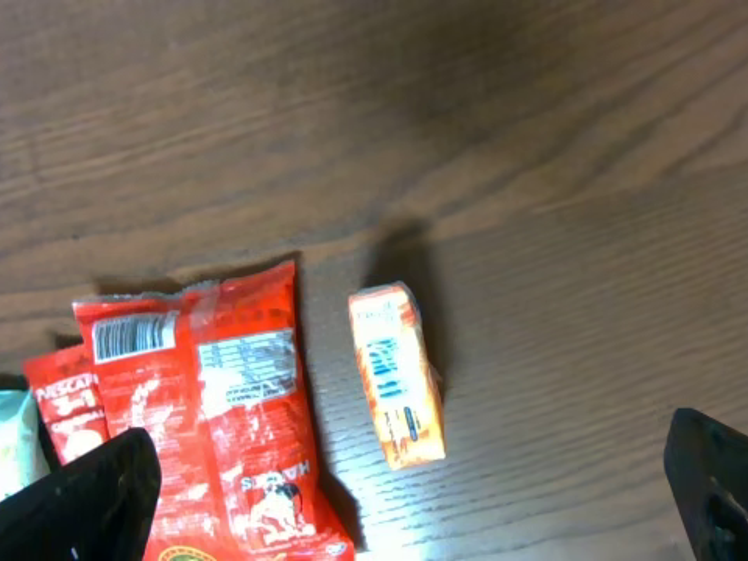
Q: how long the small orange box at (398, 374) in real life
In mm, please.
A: ~77 millimeters.
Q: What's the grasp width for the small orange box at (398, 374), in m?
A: ~0.029 meters.
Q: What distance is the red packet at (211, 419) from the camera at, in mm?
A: ~231 millimeters.
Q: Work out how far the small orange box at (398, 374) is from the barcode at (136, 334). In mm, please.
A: ~127 millimeters.
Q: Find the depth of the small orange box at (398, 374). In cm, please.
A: ~20.8 centimeters.
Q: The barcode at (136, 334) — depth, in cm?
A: ~23.6 centimeters.
